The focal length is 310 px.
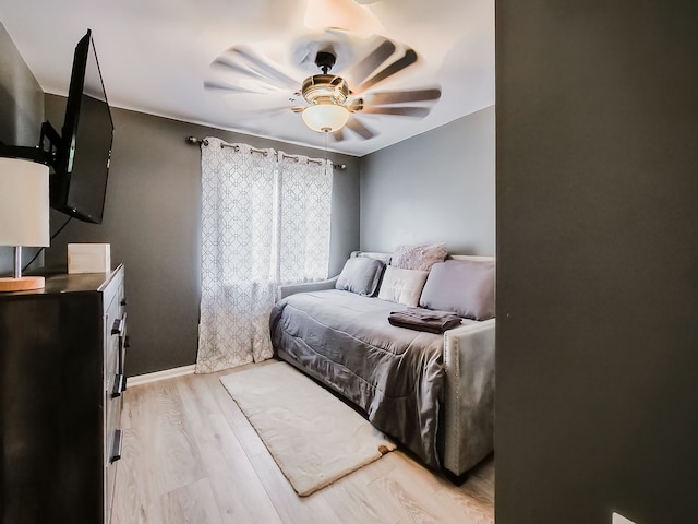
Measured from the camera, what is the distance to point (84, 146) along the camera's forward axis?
1513 millimetres

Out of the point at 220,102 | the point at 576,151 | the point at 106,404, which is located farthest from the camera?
the point at 220,102

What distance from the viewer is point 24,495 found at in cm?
93

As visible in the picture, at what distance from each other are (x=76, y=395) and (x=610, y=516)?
1378 millimetres

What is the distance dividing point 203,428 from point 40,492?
1.23 meters

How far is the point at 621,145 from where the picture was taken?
52cm

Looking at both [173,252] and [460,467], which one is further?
[173,252]

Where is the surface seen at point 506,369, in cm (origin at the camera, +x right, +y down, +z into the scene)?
(35, 24, 70)

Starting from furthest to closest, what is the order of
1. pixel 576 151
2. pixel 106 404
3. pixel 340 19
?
pixel 340 19 → pixel 106 404 → pixel 576 151

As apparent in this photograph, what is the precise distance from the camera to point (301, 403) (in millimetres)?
2377

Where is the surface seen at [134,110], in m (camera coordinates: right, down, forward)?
(-1.84, -1.30, 2.68)

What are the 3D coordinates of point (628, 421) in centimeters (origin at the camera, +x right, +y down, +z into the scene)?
(46, 26, 52)

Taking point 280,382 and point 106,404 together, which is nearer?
point 106,404

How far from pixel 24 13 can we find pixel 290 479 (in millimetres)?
2680

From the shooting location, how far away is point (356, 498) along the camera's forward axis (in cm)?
152

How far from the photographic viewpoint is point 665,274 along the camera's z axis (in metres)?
0.48

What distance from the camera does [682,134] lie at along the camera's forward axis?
458 mm

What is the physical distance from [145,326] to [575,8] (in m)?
3.31

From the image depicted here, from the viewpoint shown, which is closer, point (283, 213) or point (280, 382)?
point (280, 382)

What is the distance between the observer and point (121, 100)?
2520 millimetres

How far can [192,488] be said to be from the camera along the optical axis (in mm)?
1584

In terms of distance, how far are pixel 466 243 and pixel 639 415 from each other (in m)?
2.49

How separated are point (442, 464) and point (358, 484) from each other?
0.46 metres
